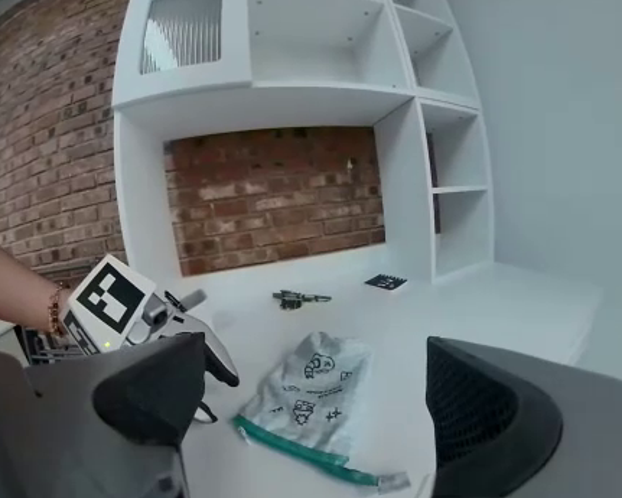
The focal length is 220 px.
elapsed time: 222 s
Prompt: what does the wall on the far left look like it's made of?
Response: brick

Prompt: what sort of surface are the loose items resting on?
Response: a white desktop

Prompt: farther from camera: the point at (443, 309) or the point at (322, 345)?
Response: the point at (443, 309)

Prompt: Give me the depth of the point at (422, 337).
Response: 34.6 centimetres

Prompt: Compute the depth of the point at (388, 132) in camera coordinates.
Response: 59.9 centimetres

Prompt: What depth does the camera see the pouch seen at (316, 387) at?
Response: 25.8 centimetres

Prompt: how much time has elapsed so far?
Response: 222 s

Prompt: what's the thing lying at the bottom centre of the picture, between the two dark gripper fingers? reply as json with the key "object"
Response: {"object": "a pale drawstring-style bag with dark cartoon prints and a green edge"}

